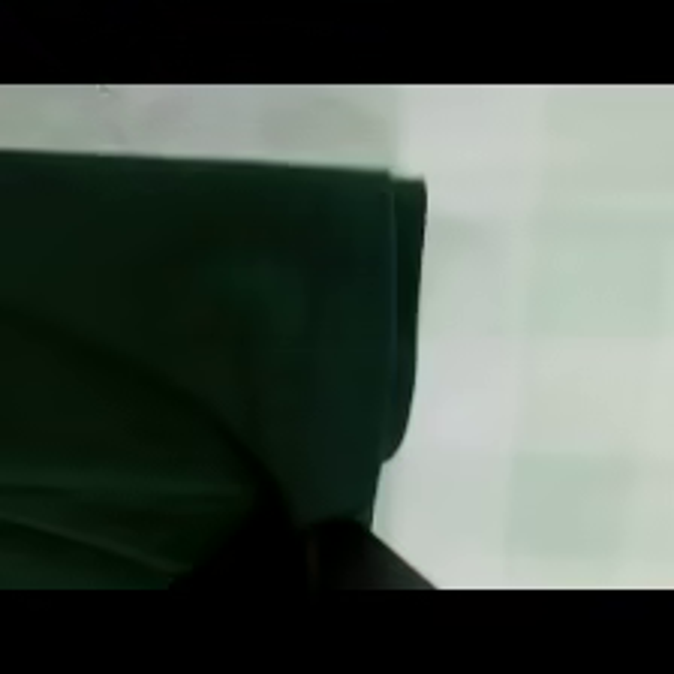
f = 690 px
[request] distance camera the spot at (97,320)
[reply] 8.6 in
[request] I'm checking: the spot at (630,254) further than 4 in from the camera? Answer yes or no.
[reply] yes
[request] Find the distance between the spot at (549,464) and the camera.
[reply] 9.1 in
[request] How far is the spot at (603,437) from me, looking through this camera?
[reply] 8.9 in
